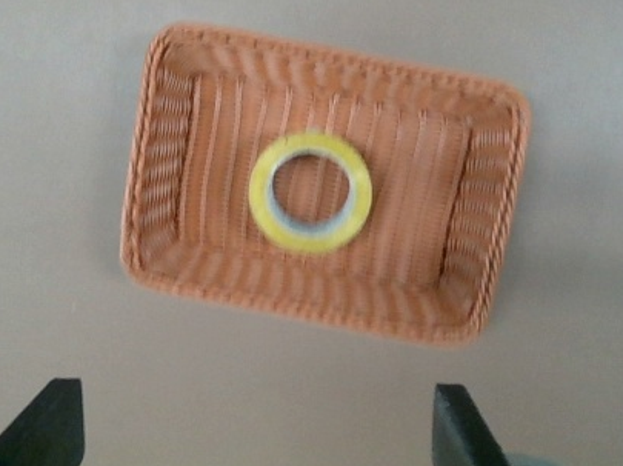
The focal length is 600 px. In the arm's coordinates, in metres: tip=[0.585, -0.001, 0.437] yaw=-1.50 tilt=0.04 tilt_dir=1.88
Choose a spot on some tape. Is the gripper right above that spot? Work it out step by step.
Tape: at (289, 234)
Spot straight below the gripper: (303, 210)
Offset right in the image ~ -0.013 m
Offset up in the image ~ -0.019 m
Image right, in the arm's axes = (cos(yaw), sin(yaw)) = (cos(-1.50), sin(-1.50)) = (0.071, -0.997)
Image up, in the arm's axes = (-sin(yaw), cos(yaw)) = (0.997, 0.071)
Move = offset right * image right + offset up * image up = -0.013 * (0.071, -0.997) + (-0.019) * (0.997, 0.071) = (-0.020, 0.012) m
New position = tip + move = (0.585, -0.001) + (-0.020, 0.012) = (0.565, 0.011) m
Distance to move = sqrt((-0.020)**2 + 0.012**2) = 0.023 m
Lined up (within 0.02 m)? 0.023 >= 0.02, so no
